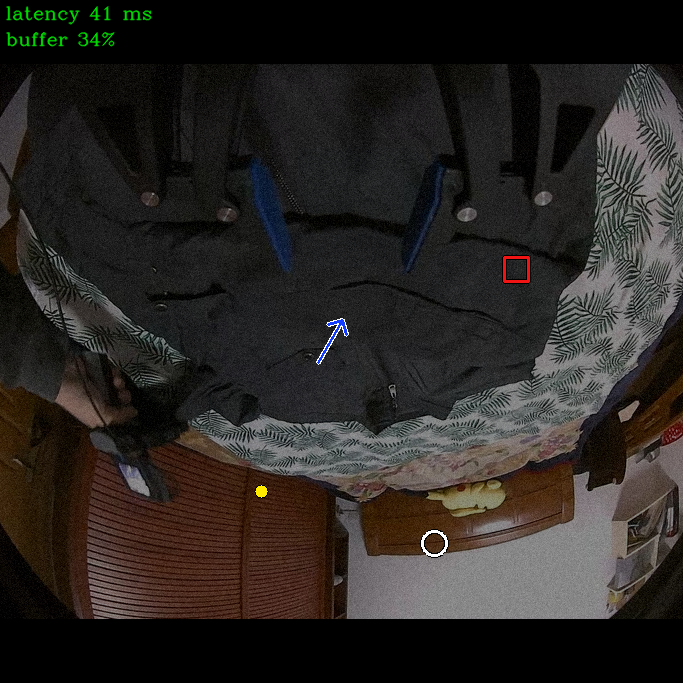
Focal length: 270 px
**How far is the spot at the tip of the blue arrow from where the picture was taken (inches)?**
~12.1 in.

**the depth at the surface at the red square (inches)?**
~8.6 in.

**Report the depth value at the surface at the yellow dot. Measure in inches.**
~41.5 in.

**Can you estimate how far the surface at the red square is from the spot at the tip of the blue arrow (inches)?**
~7.8 in.

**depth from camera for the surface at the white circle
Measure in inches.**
~53.0 in.

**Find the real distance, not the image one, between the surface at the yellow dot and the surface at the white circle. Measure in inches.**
~47.5 in.

